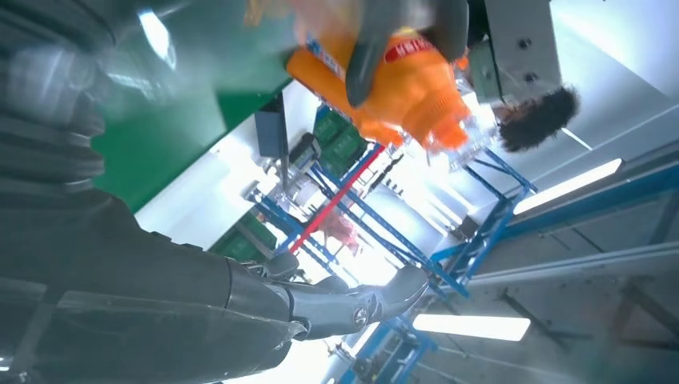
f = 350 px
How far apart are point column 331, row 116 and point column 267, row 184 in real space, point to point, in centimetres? Around 186.5 cm.
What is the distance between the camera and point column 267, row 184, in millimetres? It's about 1212 mm away.
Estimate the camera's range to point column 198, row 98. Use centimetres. It's 57.4 cm away.
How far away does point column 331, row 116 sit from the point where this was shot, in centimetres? Approximately 295.4 cm.
